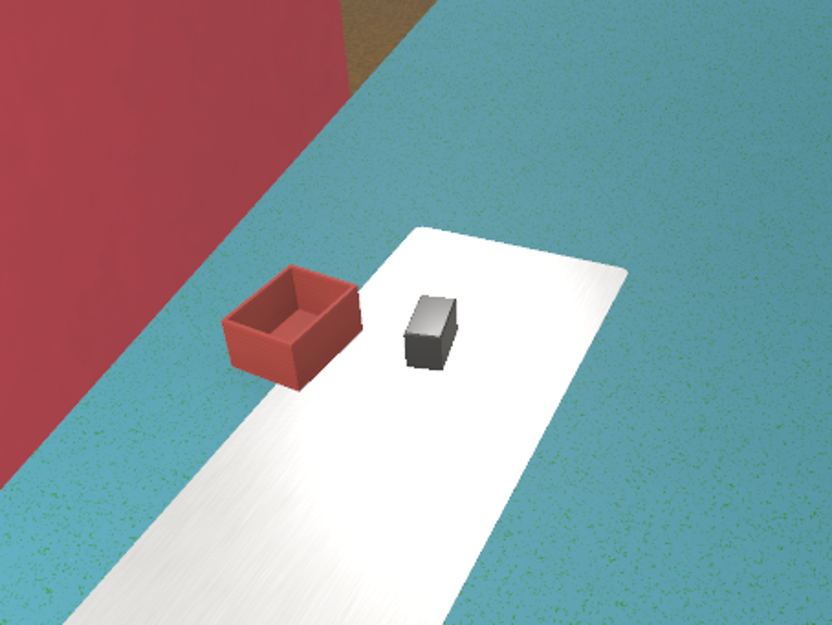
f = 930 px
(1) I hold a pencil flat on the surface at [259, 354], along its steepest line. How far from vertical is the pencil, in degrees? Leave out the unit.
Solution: 0
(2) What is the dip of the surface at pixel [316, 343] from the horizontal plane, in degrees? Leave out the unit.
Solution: 90
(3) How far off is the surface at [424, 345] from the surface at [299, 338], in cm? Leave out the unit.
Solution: 9.9
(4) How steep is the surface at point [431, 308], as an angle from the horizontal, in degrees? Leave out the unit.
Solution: 0
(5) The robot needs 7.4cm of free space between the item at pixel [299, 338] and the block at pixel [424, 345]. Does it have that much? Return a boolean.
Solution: False
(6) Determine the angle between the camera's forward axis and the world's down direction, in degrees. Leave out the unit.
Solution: 54
